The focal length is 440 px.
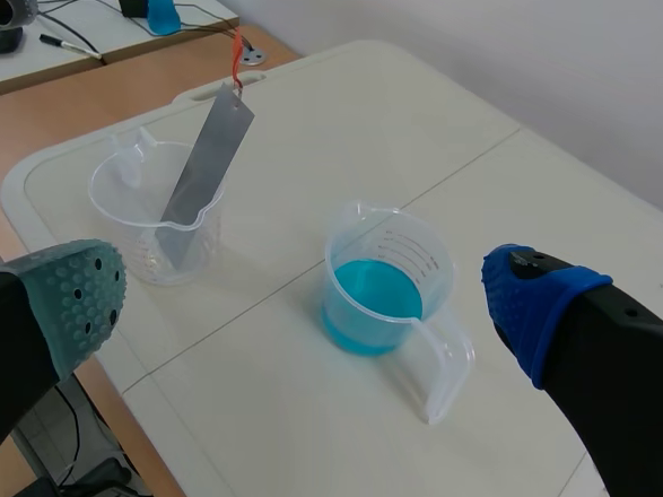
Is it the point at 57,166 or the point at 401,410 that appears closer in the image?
the point at 401,410

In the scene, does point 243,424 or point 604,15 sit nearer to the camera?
point 243,424

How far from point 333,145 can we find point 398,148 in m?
0.074

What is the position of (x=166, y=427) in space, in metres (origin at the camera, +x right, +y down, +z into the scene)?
(-0.112, 0.121, 0.301)

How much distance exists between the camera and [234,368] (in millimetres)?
330

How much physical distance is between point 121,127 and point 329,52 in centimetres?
29.5

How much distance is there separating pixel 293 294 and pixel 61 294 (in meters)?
0.285

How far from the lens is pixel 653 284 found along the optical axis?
16.74 inches

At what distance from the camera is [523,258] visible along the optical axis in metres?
0.099

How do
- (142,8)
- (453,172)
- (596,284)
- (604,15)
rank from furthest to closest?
1. (142,8)
2. (604,15)
3. (453,172)
4. (596,284)

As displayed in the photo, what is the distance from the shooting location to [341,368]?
33.9 cm

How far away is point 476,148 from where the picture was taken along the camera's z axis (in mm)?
520

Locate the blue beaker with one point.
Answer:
(373,287)

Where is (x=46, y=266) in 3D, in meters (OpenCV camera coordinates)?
(-0.056, 0.003, 0.087)

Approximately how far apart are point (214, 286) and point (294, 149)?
0.188 m

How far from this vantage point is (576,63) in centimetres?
60.3

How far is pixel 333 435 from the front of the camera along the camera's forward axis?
0.308 meters

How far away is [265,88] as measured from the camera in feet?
1.776
